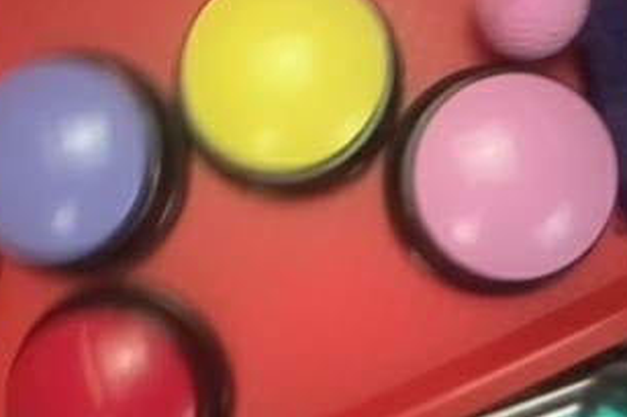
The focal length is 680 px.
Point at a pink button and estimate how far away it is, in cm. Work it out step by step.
Location: (509, 160)
Opposite edges: (507, 70), (507, 287)
Apparent span = 287 − 70 = 217 px
Real span ≈ 7.6 cm
Distance = focal length × real span ÷ apparent span = 680 × 7.6 ÷ 217 = 23.8 cm
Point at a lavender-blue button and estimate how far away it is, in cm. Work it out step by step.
Location: (64, 142)
Opposite edges: (38, 61), (95, 259)
Apparent span = √((95 − 38)² + (259 − 61)²) = 206 px
Real span ≈ 7.3 cm
Distance = focal length × real span ÷ apparent span = 680 × 7.3 ÷ 206 = 24.1 cm
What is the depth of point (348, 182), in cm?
26.7
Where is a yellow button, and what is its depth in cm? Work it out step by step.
Location: (286, 64)
Opposite edges: (182, 73), (393, 73)
Apparent span = 393 − 182 = 211 px
Real span ≈ 7.3 cm
Distance = focal length × real span ÷ apparent span = 680 × 7.3 ÷ 211 = 23.5 cm
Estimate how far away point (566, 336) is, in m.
0.255
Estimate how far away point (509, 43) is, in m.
0.244
